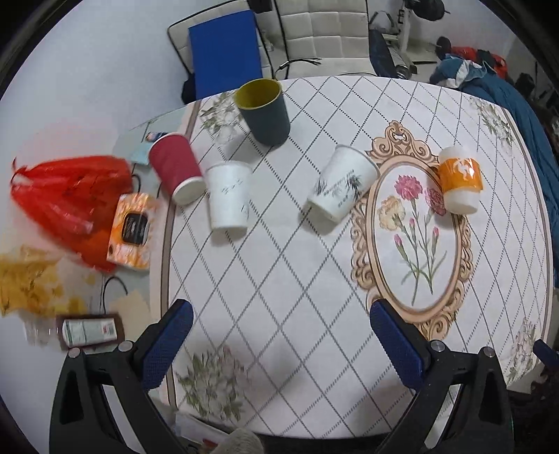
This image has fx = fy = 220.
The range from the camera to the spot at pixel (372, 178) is 28.0 centimeters.
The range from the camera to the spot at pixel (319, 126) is 35.8 centimeters.
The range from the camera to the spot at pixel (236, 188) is 30.2 centimeters.
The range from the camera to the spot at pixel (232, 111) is 40.9 centimeters.
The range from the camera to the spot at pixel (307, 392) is 27.4 centimeters.
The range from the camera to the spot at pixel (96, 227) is 33.4 centimeters.
